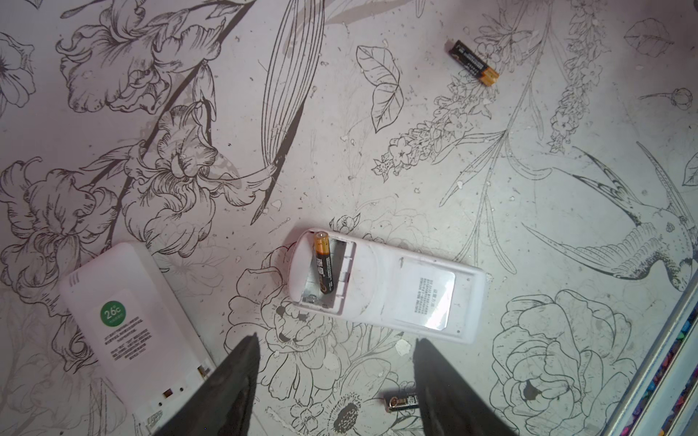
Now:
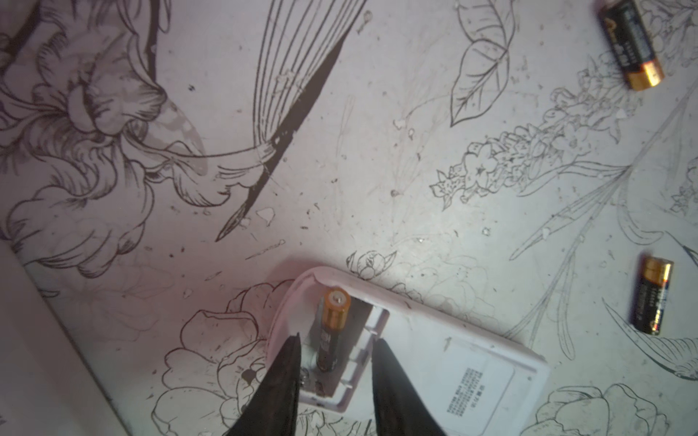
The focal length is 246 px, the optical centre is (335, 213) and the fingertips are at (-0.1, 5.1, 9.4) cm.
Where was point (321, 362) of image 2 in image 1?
[322, 286]
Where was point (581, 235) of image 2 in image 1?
[487, 181]
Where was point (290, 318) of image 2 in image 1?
[298, 259]
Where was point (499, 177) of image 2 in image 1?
[415, 155]
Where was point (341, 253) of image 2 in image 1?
[325, 220]
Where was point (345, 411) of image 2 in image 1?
[342, 313]
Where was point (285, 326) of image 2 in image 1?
[296, 265]
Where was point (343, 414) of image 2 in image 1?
[341, 316]
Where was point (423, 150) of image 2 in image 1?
[362, 149]
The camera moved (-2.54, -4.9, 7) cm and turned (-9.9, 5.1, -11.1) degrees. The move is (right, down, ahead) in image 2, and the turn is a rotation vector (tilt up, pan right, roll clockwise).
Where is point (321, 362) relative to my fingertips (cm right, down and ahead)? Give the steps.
In image 1: (322, 286)
Lens distortion: small
With the camera's turn undone = (322, 286) rotated by (9.9, -5.1, 11.1) degrees = (291, 237)
Disparity in y = 237 − 362 = -125 px
Pixels from centre = 237 − 213 = 24 px
Depth = (focal length × move down − pixels from centre × move ahead) / disparity = (246 × (-4.9) − 24 × 7) / (-125) = (-1205.4 − 168) / (-125) = -1373.4 / (-125) = 11.0 cm
Right of the camera ≈ -0.6 cm
Down from the camera ≈ 6.2 cm
Offset = (right, down, depth) − fingertips = (-0.6, 6.2, 11.0) − (-0.1, 5.1, 9.4) = (-0.5, 1.1, 1.6) cm
Would closing now pinch that exact spot? maybe
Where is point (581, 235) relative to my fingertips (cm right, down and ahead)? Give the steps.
In image 1: (487, 181)
Lens distortion: small
With the camera's turn undone = (487, 181) rotated by (9.9, -5.1, 11.1) degrees = (469, 167)
Disparity in x = 469 − 581 = -112 px
Pixels from centre = 469 − 335 = 134 px
Depth = (focal length × move right − pixels from centre × move ahead) / disparity = (246 × (-2.54) − 134 × 7) / (-112) = (-624.84 − 938) / (-112) = -1562.84 / (-112) = 14.0 cm
Right of the camera = (x − centre x) × depth / focal length = (581 − 335) × 14.0 / 246 = 14.0 cm
Down from the camera = (y − centre y) × depth / focal length = (235 − 213) × 14.0 / 246 = 1.3 cm
Offset = (right, down, depth) − fingertips = (14.0, 1.3, 14.0) − (-0.1, 5.1, 9.4) = (14.1, -3.8, 4.6) cm
Would closing now pinch that exact spot? no
